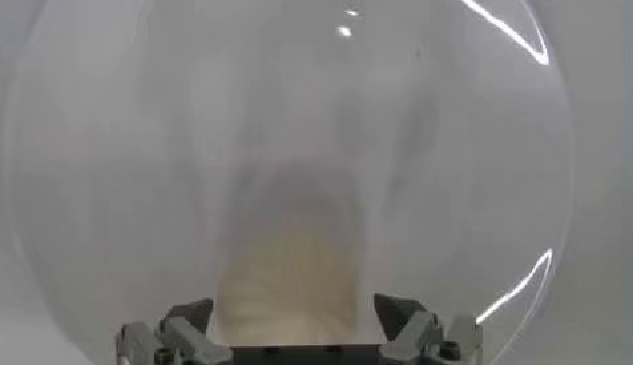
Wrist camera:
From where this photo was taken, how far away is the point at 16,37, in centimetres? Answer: 25.1 centimetres
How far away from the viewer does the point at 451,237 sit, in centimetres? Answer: 27.6 centimetres
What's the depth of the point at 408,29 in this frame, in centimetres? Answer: 27.7 centimetres
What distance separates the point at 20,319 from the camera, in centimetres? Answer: 23.6 centimetres
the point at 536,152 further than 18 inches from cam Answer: no
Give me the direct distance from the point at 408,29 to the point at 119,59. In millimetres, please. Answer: 172 millimetres
